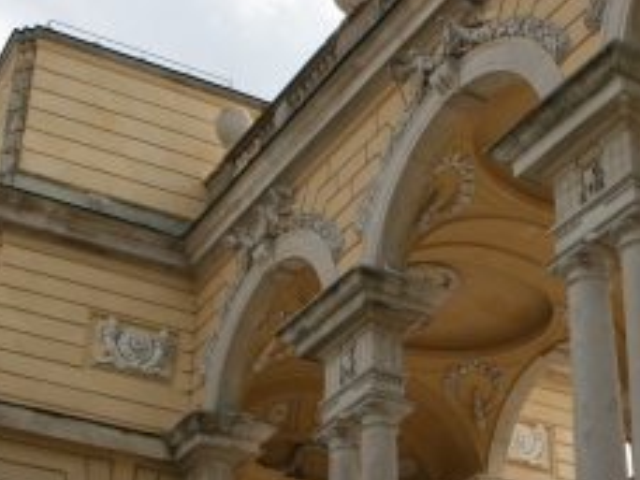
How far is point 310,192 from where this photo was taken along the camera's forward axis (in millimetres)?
18305

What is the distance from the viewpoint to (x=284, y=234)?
1857 cm

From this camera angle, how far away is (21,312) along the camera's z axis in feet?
63.9

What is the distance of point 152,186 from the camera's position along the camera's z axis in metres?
21.7

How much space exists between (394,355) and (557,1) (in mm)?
4144

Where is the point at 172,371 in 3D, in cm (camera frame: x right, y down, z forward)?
(-194, 175, 2016)

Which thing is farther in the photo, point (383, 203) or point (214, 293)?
point (214, 293)

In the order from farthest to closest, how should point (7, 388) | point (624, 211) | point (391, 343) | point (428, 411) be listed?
point (428, 411)
point (7, 388)
point (391, 343)
point (624, 211)

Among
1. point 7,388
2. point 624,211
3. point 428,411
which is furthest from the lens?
point 428,411

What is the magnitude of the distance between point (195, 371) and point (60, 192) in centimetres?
309

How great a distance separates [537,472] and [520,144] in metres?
11.5

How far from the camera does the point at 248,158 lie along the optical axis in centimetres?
2027

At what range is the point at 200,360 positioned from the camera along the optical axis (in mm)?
19927

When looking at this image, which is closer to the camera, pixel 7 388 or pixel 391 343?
pixel 391 343

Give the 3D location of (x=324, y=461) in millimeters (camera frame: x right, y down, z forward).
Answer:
(63, 3477, 23555)

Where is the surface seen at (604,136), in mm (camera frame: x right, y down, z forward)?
(2415, -885, 12689)

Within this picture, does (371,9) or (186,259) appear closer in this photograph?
(371,9)

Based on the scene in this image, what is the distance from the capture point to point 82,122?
71.2 ft

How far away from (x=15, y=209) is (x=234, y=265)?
289 centimetres

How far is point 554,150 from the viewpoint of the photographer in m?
13.0

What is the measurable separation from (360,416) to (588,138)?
4.44 m

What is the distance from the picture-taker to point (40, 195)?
20.2 metres

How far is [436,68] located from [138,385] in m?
6.55
